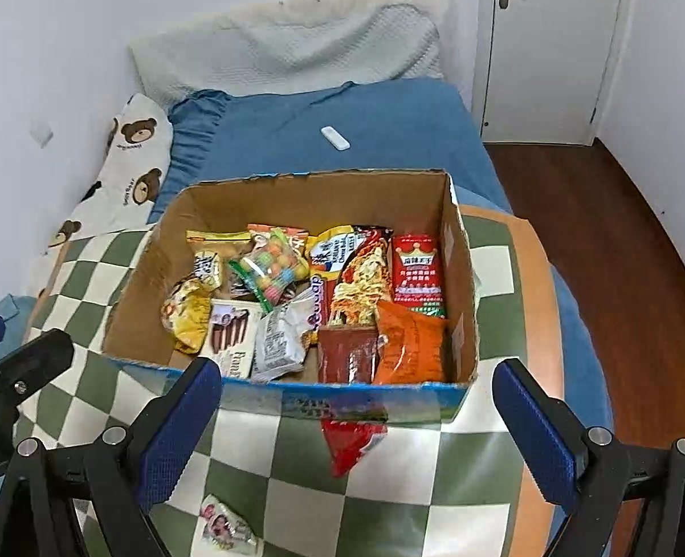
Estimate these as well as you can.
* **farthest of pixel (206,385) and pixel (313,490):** pixel (313,490)
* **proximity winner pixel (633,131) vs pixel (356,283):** pixel (356,283)
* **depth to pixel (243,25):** 117.7 centimetres
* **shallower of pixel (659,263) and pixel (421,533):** pixel (421,533)
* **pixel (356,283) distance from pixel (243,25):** 142.8 centimetres
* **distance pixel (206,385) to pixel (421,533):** 26.4 centimetres
